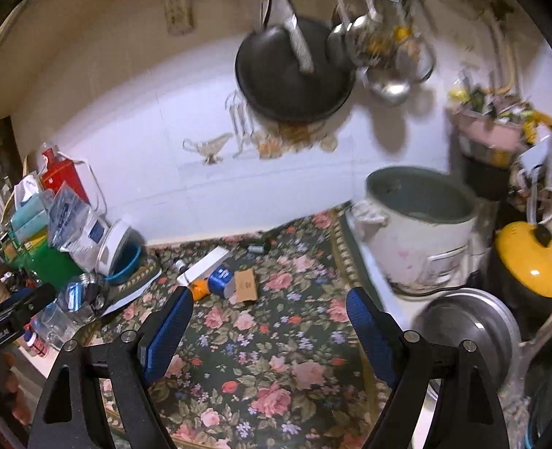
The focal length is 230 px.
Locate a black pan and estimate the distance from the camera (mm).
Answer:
[293,74], 340 mm

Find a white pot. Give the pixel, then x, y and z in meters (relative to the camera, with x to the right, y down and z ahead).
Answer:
(421, 228), at (0.226, 0.004, 0.296)

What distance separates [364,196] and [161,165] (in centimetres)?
54.0

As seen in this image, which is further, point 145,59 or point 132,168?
point 132,168

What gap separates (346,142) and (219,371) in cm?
54.5

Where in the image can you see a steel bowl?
(468, 330)

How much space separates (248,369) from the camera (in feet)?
1.070

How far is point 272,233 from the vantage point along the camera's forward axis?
1.969 feet

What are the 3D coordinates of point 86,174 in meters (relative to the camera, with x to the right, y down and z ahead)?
(-0.621, -0.173, 0.528)

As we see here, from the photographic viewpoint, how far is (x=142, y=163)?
0.522 m

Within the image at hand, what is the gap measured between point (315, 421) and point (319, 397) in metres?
0.042

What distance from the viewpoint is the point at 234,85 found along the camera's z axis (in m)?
0.419

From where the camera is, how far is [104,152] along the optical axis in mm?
497

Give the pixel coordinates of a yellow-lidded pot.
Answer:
[530,257]

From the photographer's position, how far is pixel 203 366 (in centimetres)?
33.6

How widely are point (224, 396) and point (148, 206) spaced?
552 mm

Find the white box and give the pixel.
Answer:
[203,266]

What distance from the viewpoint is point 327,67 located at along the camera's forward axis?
12.99 inches

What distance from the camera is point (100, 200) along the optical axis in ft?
1.901

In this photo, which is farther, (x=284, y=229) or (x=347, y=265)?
(x=284, y=229)

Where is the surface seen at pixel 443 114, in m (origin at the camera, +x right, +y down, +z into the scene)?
(0.434, -0.287, 0.404)

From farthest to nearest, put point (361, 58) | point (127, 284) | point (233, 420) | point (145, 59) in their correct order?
point (127, 284) > point (145, 59) > point (361, 58) > point (233, 420)
